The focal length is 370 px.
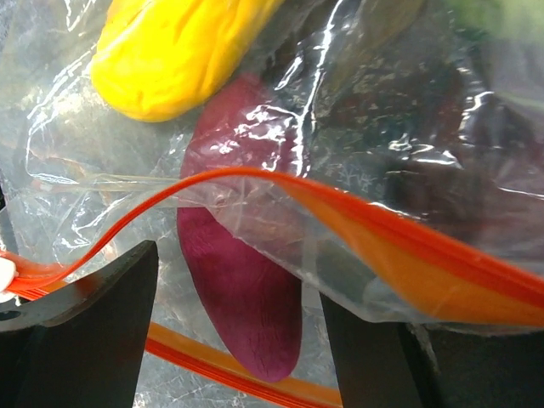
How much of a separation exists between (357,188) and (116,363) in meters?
0.114

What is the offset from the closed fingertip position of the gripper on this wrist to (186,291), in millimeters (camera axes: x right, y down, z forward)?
(-27, 25, 27)

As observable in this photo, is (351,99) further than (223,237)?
Yes

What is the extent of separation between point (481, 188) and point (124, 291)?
5.95 inches

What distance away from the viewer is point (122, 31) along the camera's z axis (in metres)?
0.116

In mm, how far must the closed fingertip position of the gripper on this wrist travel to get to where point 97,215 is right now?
71

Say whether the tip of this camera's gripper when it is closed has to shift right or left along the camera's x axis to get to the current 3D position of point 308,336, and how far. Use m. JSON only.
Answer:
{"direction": "right", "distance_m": 0.032}

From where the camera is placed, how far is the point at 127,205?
166mm

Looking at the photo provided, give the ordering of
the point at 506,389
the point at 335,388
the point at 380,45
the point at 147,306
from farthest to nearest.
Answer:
the point at 335,388 → the point at 380,45 → the point at 147,306 → the point at 506,389

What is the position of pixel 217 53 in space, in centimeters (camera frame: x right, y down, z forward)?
(-1.9, -5.0, 12.2)

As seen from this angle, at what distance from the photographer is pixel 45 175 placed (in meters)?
0.163

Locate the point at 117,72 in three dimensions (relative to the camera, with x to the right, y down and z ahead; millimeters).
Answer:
(-52, -44, 119)

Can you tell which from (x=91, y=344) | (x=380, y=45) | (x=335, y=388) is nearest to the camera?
(x=91, y=344)

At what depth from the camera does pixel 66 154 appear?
16.3 centimetres

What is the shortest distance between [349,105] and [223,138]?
0.059m

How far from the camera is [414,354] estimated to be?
0.067m

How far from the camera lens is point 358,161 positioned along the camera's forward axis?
6.32 inches

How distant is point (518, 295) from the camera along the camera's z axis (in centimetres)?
7.8

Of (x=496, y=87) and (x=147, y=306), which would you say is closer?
(x=147, y=306)

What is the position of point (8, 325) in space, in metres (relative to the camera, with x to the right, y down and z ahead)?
(-0.047, 0.022, 0.061)

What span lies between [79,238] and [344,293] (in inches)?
5.03

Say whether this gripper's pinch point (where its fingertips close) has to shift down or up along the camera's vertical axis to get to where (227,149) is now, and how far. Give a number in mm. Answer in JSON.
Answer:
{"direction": "up", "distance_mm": 37}

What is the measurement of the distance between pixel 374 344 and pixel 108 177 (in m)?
0.135

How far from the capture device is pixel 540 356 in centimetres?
4.5

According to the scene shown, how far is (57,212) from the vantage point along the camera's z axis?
0.166m

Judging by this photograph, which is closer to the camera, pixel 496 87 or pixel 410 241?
pixel 410 241

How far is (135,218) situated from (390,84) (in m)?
0.128
